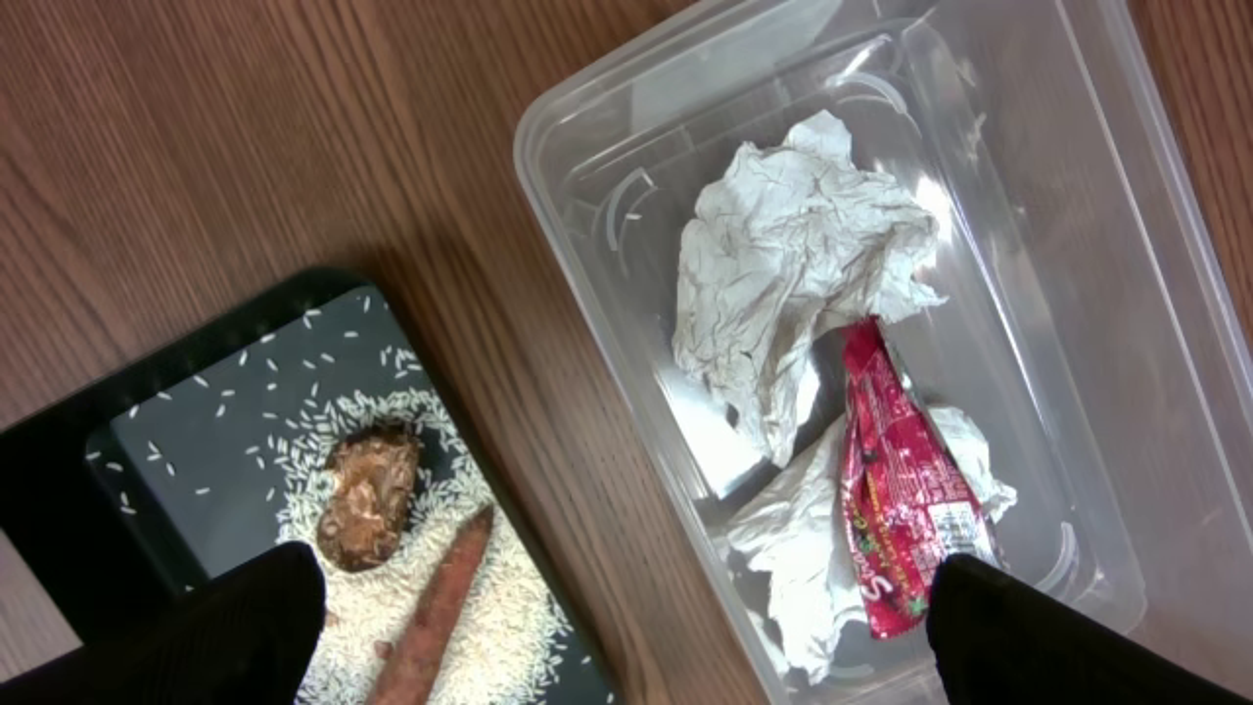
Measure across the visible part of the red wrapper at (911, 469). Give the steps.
Real span ≈ 4.7 cm
Edge pixels: (843, 487), (951, 460)
Span in pixels = sqrt((951 - 843)^2 + (487 - 460)^2) = 111 px
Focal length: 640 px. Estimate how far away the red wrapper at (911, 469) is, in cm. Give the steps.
Distance from the camera = focal length * real span / span in pixels = 640 * 4.7 / 111 = 27.1 cm
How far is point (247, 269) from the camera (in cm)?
29.2
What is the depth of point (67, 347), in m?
0.29
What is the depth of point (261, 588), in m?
0.08
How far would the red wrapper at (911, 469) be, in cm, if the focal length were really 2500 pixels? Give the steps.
Distance from the camera = focal length * real span / span in pixels = 2500 * 4.7 / 111 = 105.9 cm
